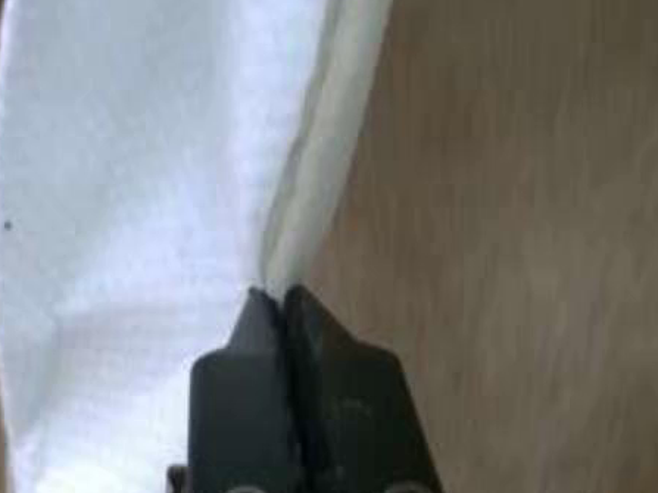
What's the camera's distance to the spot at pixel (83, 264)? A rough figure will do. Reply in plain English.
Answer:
0.15 meters from the camera.
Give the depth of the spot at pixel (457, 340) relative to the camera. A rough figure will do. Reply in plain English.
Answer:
Roughly 0.38 meters from the viewpoint.
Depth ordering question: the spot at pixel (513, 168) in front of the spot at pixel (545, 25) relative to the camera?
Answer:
Yes
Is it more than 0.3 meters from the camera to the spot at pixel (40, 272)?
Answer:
No
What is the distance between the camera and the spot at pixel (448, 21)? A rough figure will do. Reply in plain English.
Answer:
About 0.55 meters.
